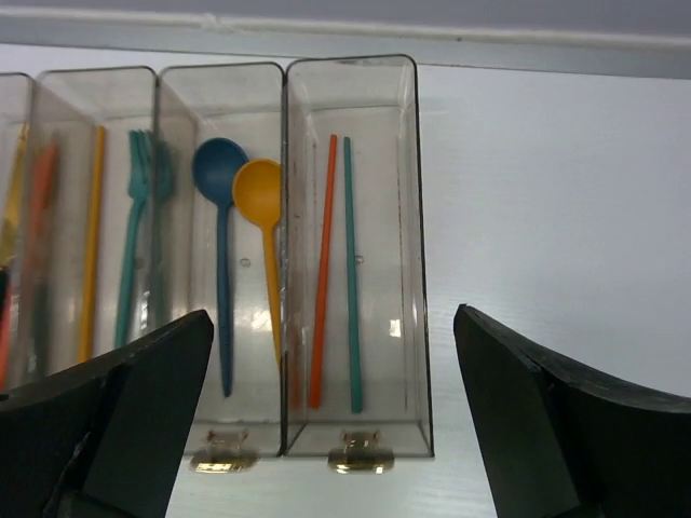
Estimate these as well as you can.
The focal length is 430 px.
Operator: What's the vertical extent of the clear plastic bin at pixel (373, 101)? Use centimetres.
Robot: 5.8
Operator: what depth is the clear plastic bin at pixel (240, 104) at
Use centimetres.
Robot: 30.4
